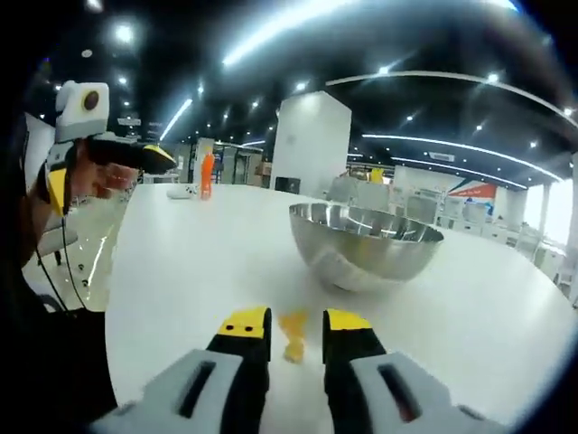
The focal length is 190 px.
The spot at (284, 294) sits 21.4 cm from the camera.
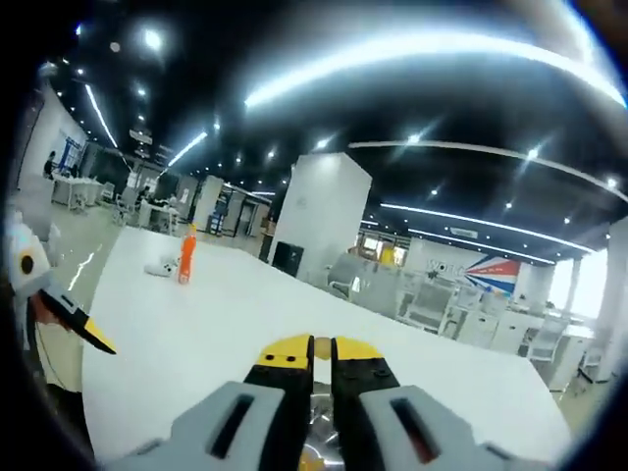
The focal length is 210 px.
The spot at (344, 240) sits 363.8 cm from the camera.
